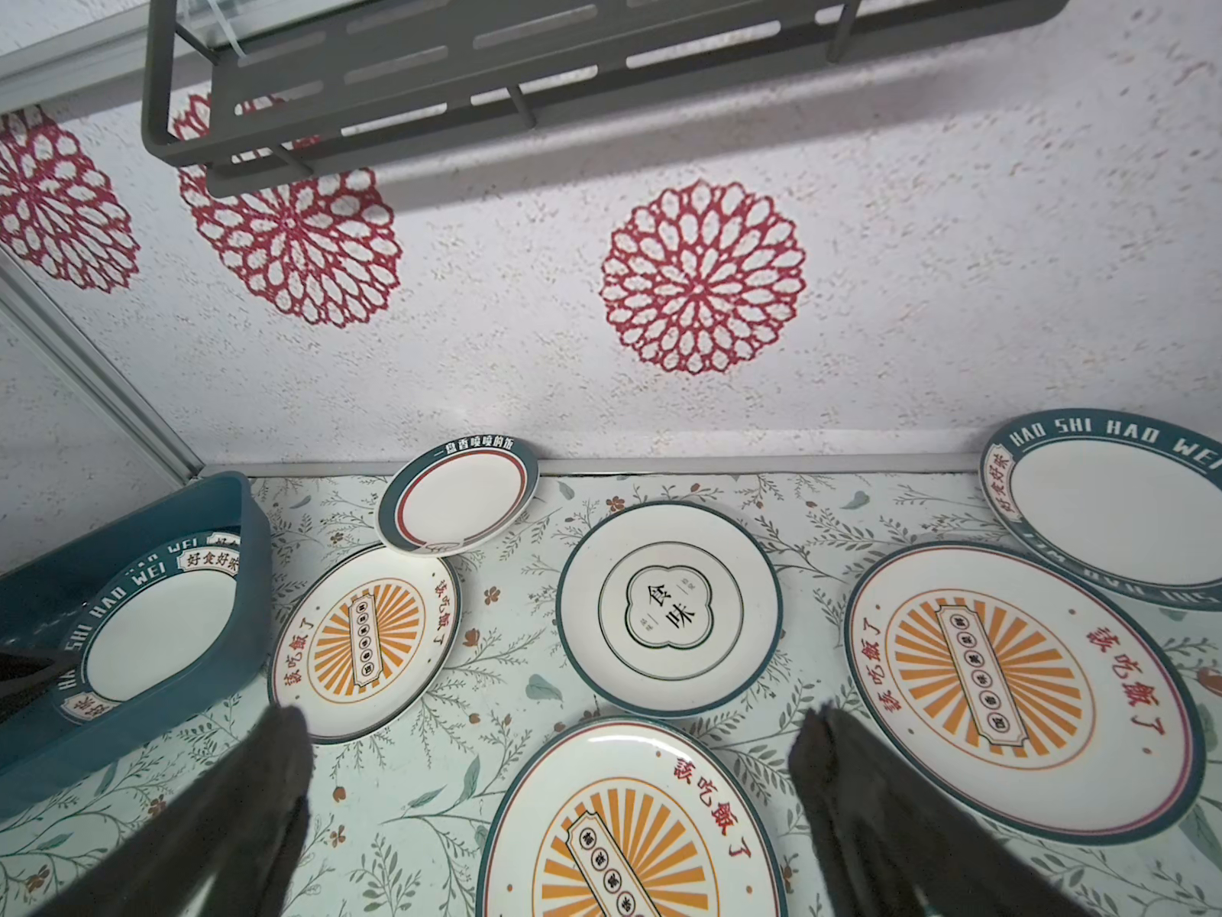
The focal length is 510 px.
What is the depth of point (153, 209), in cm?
49.1
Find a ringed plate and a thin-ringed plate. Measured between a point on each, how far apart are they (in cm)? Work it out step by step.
Ringed plate: at (368, 632), depth ≈ 47.3 cm
Thin-ringed plate: at (628, 829), depth ≈ 33.1 cm
Difference across the image ≈ 23.4 cm
Depth difference = 47.3 - 33.1 = 14.2 cm
Distance = √(difference across the image² + depth difference²) = √(23.4² + 14.2²) = 27.4 cm
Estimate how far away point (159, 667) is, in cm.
48.7
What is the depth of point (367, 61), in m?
0.314
